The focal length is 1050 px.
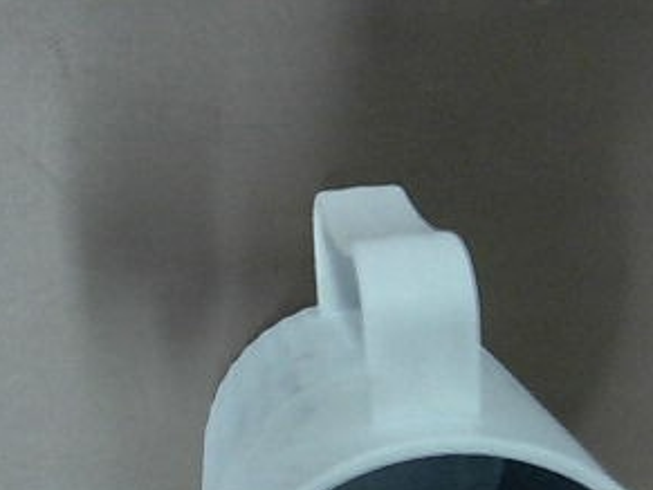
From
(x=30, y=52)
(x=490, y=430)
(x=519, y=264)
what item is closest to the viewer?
(x=490, y=430)

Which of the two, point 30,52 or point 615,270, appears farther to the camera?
point 615,270

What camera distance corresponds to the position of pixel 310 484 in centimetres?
16.0

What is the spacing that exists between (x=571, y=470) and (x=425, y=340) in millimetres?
29

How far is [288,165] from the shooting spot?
0.790 feet

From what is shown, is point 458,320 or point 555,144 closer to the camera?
point 458,320

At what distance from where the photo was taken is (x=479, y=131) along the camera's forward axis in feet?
0.800

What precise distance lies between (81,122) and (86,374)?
61mm

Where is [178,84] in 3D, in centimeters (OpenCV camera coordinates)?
(-3.3, -3.5, 23.3)

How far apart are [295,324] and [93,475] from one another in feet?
0.218

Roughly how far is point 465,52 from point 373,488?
10.3 centimetres

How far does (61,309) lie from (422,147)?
0.092 meters

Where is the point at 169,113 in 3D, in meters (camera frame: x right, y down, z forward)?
(-0.035, -0.029, 0.235)

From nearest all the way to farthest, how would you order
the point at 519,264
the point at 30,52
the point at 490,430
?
the point at 490,430, the point at 30,52, the point at 519,264

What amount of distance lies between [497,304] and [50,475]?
11.7cm

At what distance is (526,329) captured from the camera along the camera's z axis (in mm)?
257

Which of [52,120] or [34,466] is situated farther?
[34,466]

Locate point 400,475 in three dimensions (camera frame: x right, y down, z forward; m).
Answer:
(0.018, 0.055, 0.250)

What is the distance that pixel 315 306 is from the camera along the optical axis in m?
0.247

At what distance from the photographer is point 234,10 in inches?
9.08

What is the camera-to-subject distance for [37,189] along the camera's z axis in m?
0.236

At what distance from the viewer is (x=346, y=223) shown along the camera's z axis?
0.659 ft

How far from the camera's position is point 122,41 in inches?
9.03
